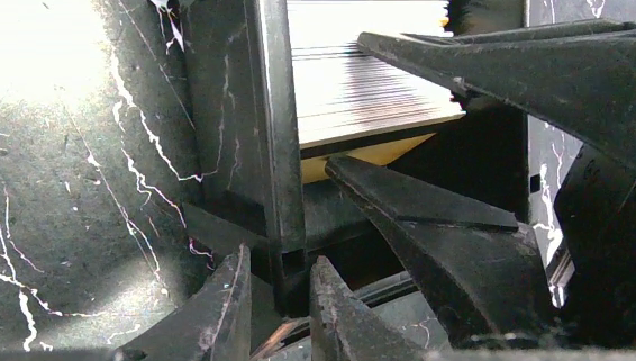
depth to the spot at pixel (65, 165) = 0.166m.
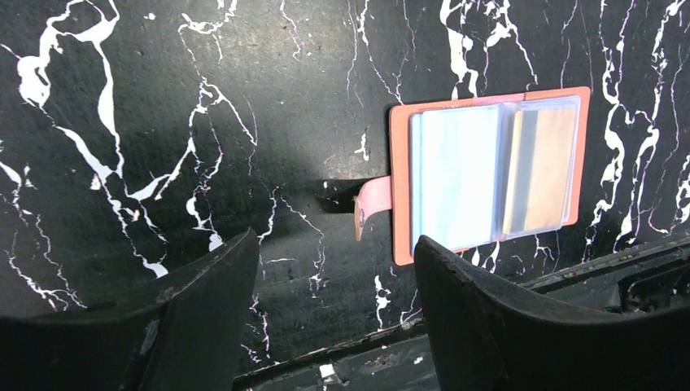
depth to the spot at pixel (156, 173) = 0.178m.
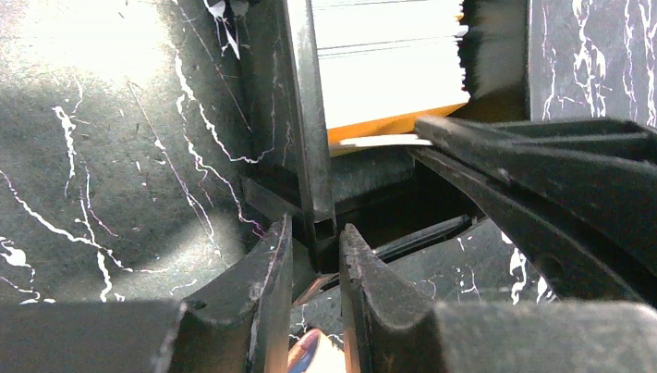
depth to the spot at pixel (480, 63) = 0.191m.
